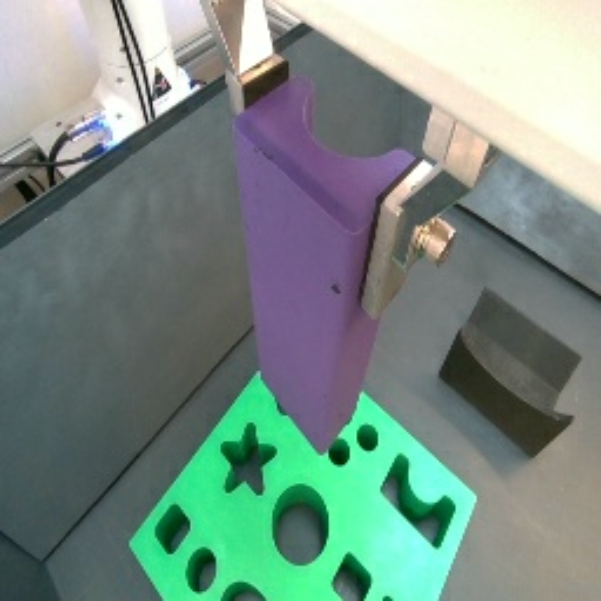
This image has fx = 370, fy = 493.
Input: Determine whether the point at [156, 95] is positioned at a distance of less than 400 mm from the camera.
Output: no
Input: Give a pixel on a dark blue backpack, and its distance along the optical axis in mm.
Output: not in view
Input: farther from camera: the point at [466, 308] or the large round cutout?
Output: point at [466, 308]
